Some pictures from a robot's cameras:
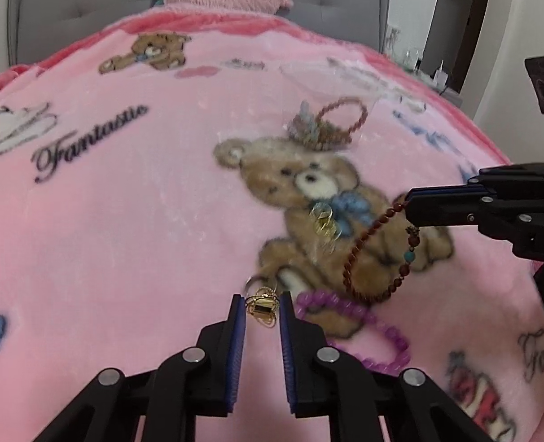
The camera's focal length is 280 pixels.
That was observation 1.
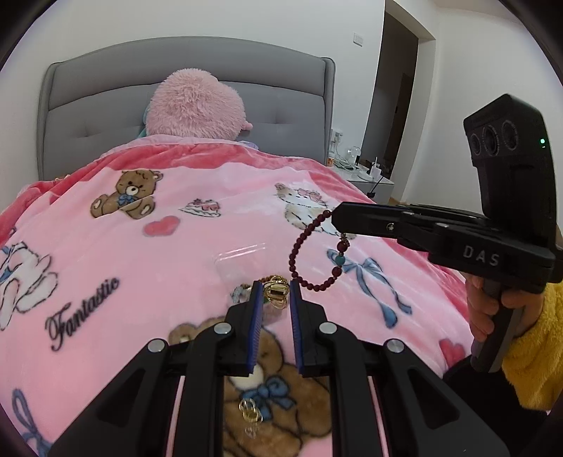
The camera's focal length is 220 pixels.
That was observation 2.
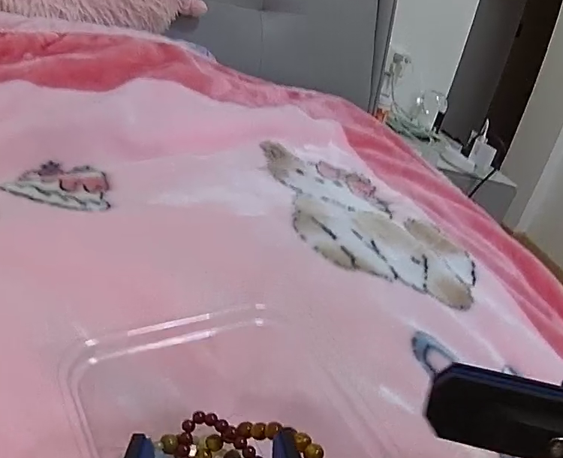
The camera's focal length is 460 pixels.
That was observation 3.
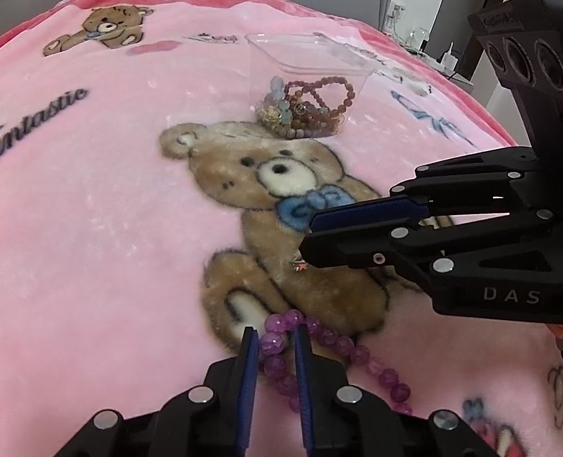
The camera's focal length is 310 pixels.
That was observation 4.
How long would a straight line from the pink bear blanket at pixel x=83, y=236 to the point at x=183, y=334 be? approx. 3.4 in
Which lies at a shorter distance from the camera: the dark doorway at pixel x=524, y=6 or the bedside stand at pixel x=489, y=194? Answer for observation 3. the bedside stand
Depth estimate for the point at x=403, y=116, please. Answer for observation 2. approx. 122.9 in
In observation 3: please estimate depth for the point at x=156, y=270 approx. 11.3 in
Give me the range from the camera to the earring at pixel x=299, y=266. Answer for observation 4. approx. 6.4 in
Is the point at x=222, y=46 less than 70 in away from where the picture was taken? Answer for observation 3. yes
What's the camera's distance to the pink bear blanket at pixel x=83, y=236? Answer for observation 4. approx. 5.9 in
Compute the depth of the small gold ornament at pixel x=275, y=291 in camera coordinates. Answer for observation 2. approx. 5.3 in
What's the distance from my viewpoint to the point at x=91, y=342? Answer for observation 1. approx. 4.8 in
